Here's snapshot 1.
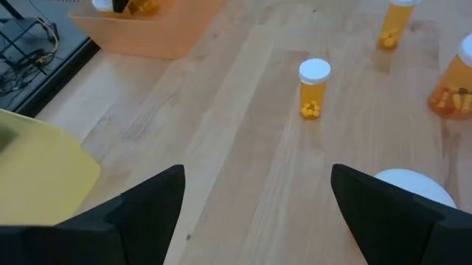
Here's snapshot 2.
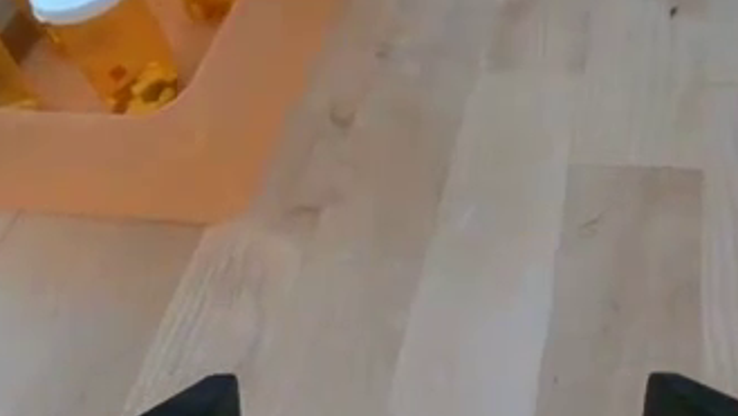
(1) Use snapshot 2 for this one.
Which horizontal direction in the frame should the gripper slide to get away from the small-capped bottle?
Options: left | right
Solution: right
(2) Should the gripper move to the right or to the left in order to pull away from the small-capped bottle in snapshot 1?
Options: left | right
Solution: left
